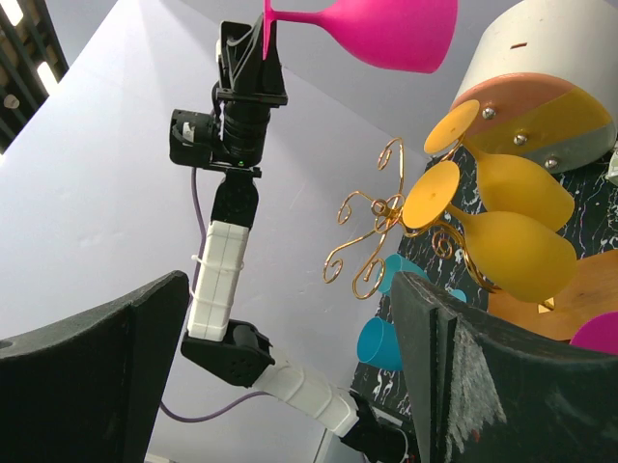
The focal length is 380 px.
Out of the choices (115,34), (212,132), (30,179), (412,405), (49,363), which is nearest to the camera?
(49,363)

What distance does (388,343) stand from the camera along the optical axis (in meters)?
0.64

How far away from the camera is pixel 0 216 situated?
775 millimetres

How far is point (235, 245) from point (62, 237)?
0.53 meters

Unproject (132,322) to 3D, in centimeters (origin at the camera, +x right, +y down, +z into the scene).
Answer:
(-4.6, 2.3, 9.8)

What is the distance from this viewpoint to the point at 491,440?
7.4cm

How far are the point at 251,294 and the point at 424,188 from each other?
650 mm

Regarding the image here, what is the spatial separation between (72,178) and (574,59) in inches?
37.33

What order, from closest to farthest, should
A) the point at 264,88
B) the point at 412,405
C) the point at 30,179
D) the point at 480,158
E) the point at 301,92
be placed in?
the point at 412,405 → the point at 264,88 → the point at 480,158 → the point at 30,179 → the point at 301,92

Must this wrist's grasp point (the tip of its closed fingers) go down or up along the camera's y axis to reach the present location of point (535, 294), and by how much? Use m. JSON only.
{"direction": "down", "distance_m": 0.045}

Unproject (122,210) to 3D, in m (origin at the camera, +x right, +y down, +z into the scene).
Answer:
(-0.429, -0.056, 0.864)

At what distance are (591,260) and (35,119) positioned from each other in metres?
1.07

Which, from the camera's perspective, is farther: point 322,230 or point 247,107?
point 322,230

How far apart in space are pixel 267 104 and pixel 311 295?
0.66m

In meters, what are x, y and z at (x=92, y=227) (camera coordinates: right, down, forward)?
(-0.483, -0.018, 0.837)

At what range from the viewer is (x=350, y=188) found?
1.09 m

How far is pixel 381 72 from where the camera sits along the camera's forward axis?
0.96 m

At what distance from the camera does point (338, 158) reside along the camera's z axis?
1.09 metres

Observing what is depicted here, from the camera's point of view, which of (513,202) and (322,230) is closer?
(513,202)

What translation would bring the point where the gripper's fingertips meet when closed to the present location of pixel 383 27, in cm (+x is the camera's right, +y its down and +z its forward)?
(7.2, -19.5, 17.4)

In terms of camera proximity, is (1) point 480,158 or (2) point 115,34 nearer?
(1) point 480,158

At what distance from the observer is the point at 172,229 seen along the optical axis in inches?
35.39

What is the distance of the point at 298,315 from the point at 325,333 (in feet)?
0.29

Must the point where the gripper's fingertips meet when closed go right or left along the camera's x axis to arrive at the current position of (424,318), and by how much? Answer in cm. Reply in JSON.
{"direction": "right", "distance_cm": 4.1}

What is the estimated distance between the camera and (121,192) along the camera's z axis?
86.8 cm

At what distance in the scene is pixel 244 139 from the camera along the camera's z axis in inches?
18.64

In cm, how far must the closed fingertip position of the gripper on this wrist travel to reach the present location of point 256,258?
82.4
